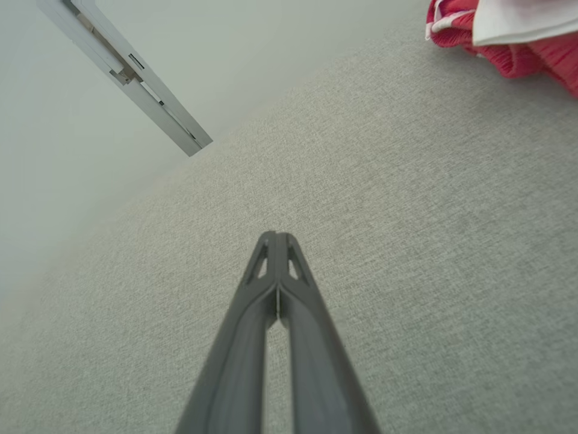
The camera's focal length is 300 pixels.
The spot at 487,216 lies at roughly 152 mm from the camera.
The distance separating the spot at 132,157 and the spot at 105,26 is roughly 280 mm.
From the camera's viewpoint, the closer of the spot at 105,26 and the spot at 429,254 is the spot at 429,254.
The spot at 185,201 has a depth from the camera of 317 mm.
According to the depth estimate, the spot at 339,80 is 311 mm from the camera.
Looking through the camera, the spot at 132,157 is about 695 mm away.
